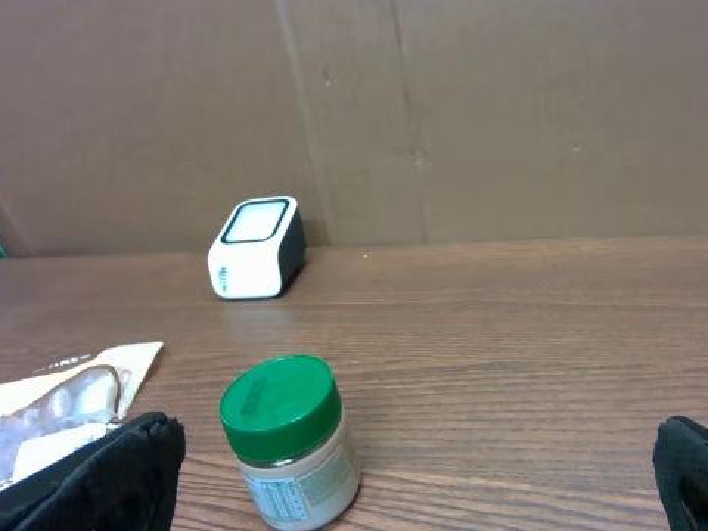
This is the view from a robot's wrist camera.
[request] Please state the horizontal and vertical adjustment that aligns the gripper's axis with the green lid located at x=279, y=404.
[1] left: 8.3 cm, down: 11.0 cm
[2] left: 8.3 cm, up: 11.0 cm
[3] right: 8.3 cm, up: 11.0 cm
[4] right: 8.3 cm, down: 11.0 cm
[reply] [1] left: 8.3 cm, down: 11.0 cm
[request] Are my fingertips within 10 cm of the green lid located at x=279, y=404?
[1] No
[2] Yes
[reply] [1] No
